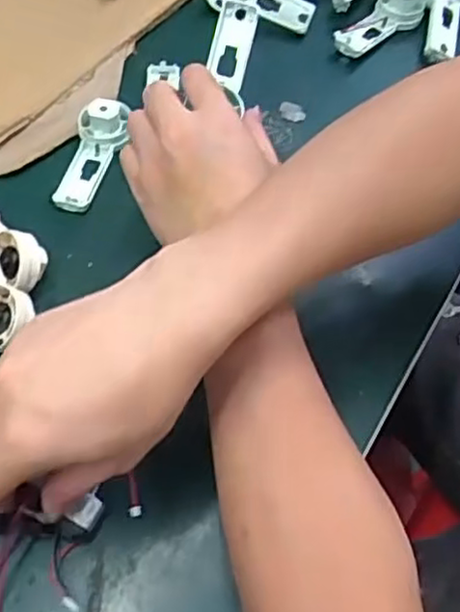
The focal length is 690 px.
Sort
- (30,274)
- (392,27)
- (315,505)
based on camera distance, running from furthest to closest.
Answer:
1. (392,27)
2. (30,274)
3. (315,505)

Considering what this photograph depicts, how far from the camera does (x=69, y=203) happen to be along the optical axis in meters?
0.474

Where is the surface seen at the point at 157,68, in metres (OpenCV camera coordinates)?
(-0.057, -0.187, 0.540)

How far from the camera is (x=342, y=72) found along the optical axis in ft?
1.835

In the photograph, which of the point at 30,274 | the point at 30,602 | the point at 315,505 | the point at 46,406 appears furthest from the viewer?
the point at 30,274

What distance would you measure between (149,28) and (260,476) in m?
0.407

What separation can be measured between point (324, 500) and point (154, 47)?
0.404m

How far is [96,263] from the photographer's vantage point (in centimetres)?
46.1

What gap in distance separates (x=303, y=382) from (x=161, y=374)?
87 millimetres

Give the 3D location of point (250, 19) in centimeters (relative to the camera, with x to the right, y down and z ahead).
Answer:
(1.3, -18.6, 44.4)

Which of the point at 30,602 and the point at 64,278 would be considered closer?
the point at 30,602

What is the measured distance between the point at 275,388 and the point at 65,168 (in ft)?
0.829

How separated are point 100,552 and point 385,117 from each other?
0.856 feet

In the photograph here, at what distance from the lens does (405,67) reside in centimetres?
56.9

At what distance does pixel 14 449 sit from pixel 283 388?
127 millimetres

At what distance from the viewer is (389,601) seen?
0.996 feet

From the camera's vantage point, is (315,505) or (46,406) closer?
(46,406)

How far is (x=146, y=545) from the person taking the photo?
14.40 inches

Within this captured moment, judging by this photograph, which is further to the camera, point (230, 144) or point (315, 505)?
point (230, 144)

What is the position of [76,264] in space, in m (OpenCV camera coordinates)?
(-0.101, -0.028, 0.456)

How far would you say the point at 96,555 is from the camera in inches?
14.29

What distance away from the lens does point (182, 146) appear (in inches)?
14.72

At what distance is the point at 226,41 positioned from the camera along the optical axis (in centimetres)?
44.6
